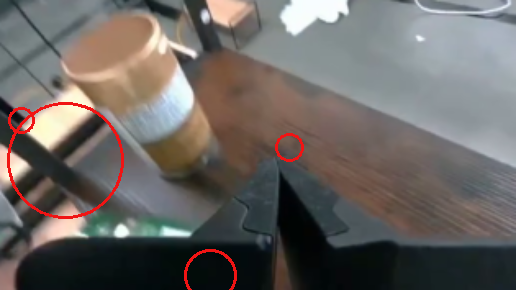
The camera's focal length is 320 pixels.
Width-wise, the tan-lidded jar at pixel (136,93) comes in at 5.3 cm.
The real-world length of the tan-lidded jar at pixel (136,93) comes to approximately 11.7 cm.
